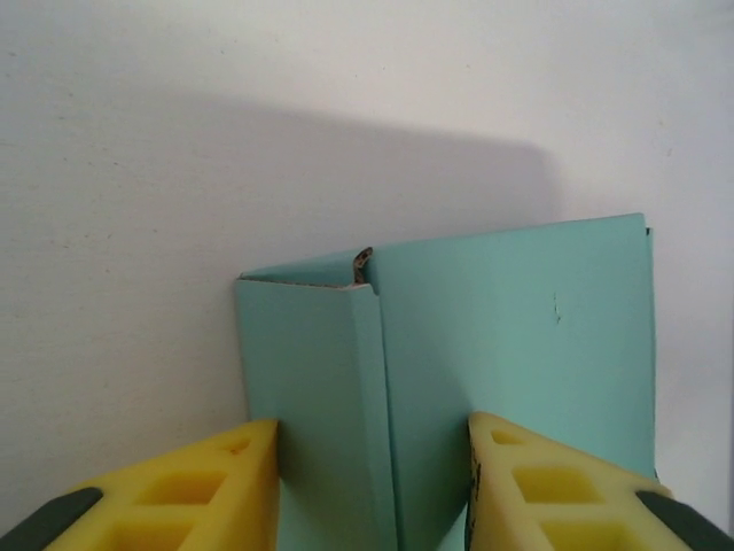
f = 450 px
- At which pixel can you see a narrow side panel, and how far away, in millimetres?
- (317, 401), 81 millimeters
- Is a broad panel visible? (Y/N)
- Y
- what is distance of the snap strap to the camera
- I don't see the snap strap anywhere in the frame.
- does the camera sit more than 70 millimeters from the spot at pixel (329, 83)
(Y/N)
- Y
